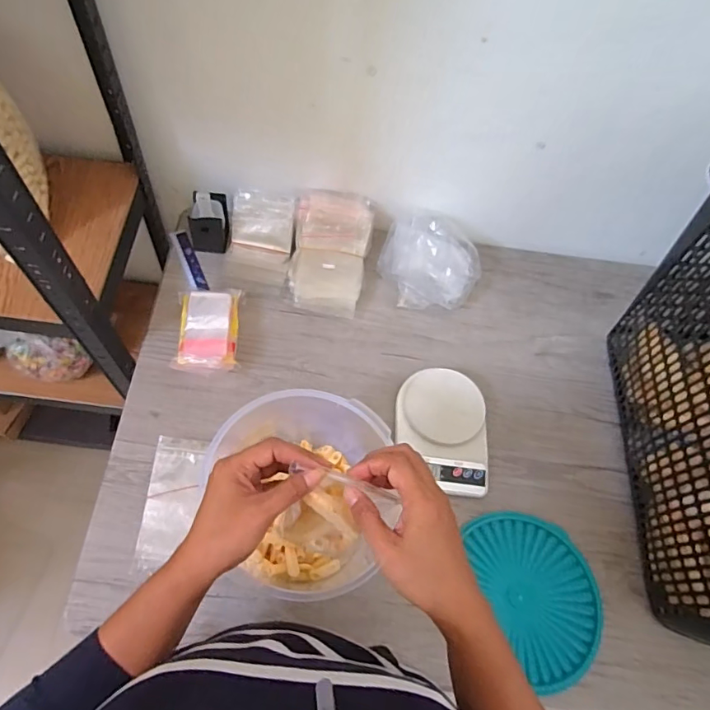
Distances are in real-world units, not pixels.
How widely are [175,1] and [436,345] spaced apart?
589mm

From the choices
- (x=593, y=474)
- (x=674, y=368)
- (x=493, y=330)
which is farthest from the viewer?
(x=493, y=330)

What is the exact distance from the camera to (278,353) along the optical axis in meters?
0.756

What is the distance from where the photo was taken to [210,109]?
71.3 centimetres

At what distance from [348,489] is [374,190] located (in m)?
0.567

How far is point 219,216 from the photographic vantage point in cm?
76.0

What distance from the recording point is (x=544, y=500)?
71.5 centimetres

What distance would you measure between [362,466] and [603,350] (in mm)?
582

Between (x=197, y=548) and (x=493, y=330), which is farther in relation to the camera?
(x=493, y=330)

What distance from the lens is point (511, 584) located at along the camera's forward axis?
2.130ft

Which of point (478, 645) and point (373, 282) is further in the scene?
point (373, 282)

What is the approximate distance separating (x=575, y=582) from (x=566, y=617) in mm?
46

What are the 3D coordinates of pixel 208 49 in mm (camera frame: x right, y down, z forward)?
(-202, -412, 654)

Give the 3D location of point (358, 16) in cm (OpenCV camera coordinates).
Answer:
(-0.1, -39.5, 59.1)

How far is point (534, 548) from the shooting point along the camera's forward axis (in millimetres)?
677

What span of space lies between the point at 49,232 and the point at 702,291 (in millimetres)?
735

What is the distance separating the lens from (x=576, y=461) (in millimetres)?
749

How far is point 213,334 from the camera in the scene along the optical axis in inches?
27.74

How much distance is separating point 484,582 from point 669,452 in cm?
27.4

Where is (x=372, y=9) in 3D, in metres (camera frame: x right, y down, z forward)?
(0.015, -0.400, 0.591)

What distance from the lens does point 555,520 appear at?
702 millimetres

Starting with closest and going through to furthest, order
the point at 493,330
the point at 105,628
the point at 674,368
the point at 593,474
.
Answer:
the point at 105,628, the point at 674,368, the point at 593,474, the point at 493,330
